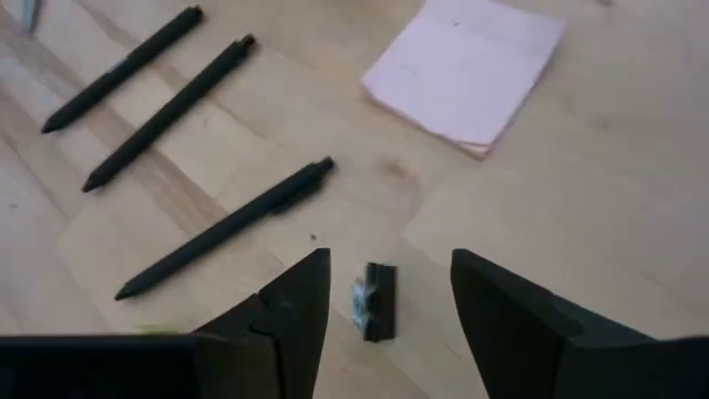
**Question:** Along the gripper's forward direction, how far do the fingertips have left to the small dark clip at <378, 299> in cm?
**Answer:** roughly 4.3cm

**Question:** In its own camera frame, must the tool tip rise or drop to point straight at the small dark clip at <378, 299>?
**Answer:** down

